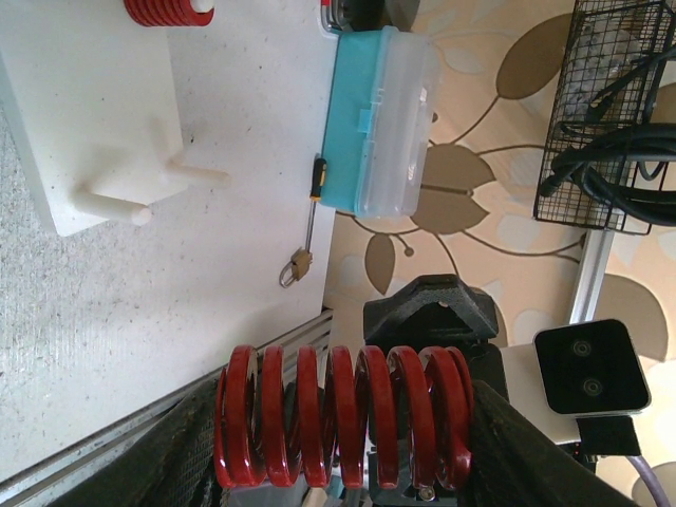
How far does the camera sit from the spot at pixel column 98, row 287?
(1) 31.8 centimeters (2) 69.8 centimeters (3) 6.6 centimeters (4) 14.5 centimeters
1

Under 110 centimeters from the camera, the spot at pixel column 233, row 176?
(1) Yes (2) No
1

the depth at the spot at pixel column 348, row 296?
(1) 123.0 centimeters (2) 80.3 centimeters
2

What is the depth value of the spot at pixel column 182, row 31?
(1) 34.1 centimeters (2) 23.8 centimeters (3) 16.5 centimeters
1

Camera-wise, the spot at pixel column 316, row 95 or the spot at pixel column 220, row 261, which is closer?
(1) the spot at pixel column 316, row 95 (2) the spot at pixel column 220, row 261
2

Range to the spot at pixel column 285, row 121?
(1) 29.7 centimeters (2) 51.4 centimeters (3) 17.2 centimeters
2

